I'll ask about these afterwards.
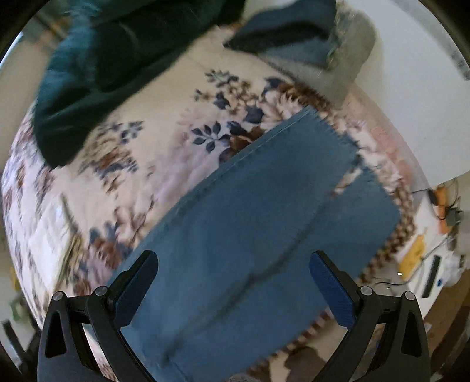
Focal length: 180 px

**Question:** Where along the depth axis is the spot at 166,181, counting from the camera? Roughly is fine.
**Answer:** ~11 in

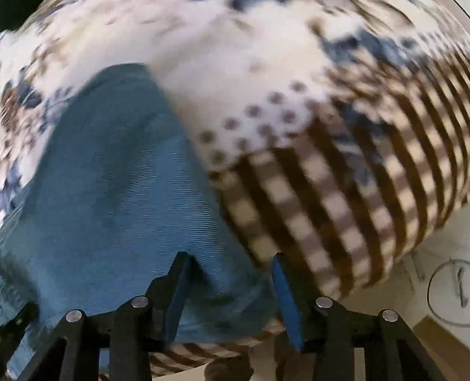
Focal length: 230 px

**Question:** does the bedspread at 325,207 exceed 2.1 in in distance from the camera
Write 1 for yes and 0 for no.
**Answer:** 1

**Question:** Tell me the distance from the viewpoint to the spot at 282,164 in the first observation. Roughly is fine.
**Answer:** ~11 in

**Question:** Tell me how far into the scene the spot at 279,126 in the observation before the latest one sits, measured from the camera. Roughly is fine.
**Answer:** ~11 in

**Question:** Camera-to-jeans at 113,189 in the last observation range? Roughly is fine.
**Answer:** ~5 in

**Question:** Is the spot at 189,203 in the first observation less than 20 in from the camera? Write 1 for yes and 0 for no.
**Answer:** 1

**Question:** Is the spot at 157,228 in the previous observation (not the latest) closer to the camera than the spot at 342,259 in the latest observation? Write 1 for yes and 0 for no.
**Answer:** 0

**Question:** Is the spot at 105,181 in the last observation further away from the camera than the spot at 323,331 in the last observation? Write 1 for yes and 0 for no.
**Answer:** 1

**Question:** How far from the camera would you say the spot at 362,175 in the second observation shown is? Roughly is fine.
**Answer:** ~5 in

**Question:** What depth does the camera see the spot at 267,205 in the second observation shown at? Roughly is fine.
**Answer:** ~5 in

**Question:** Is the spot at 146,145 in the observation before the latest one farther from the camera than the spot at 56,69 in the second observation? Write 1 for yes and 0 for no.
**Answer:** 1

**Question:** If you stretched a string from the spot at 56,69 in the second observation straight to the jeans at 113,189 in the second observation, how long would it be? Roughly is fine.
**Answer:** ~6 in

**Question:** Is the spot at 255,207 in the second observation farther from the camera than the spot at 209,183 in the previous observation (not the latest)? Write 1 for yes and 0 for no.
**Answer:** 0

